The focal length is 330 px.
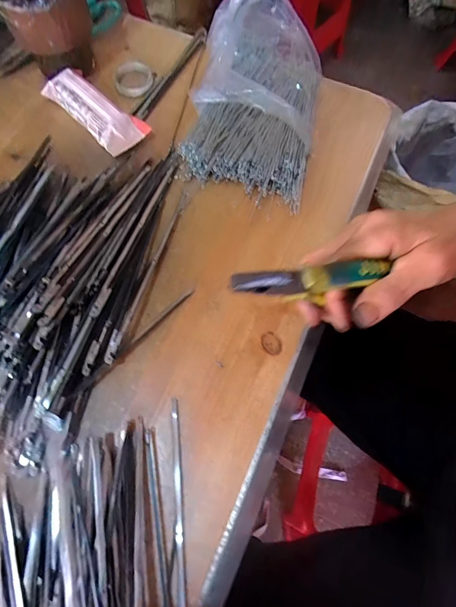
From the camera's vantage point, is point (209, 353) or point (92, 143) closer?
point (209, 353)

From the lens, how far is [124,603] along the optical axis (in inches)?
8.26

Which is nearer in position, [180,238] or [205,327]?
[205,327]

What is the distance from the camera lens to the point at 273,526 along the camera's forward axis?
72.0 cm

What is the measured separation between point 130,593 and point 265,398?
15.5cm

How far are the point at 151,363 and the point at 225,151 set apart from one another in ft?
0.748

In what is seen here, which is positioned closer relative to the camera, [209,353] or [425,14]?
[209,353]

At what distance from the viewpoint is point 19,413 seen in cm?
24.7

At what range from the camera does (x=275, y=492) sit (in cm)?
75.4

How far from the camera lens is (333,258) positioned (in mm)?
230

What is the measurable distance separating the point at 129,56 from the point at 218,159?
21.1cm

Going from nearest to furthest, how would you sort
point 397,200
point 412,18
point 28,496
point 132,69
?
point 28,496 → point 132,69 → point 397,200 → point 412,18

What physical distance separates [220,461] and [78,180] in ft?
0.974

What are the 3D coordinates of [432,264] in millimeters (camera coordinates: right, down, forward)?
(127, -24, 206)

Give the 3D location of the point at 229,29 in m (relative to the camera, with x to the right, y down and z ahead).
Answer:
(0.001, -0.304, 0.367)

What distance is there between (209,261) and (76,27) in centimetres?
29.8

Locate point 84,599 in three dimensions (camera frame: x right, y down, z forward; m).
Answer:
(-0.089, 0.184, 0.206)

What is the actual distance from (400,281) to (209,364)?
158 mm

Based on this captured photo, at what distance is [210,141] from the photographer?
13.65 inches

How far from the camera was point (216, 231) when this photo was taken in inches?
12.73

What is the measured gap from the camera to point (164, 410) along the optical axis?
0.266 meters

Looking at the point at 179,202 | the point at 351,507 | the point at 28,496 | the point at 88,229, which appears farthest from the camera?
the point at 351,507

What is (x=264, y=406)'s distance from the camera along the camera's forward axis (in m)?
0.270
